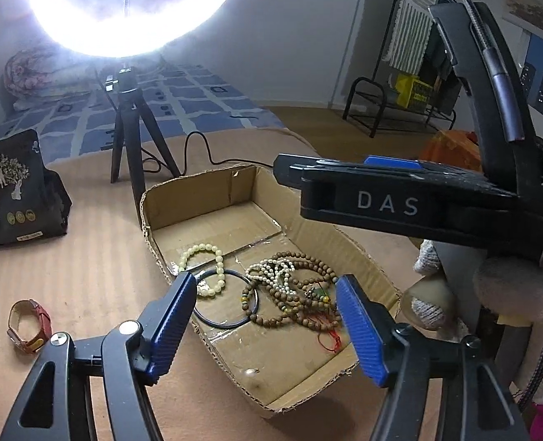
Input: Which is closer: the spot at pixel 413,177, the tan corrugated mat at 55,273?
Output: The spot at pixel 413,177.
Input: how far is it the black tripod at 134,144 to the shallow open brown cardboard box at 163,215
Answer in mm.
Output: 96 mm.
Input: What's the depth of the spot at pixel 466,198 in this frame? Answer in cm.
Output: 6.4 cm.
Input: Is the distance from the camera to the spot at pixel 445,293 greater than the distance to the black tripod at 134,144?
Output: No.
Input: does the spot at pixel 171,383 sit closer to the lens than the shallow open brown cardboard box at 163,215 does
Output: Yes.
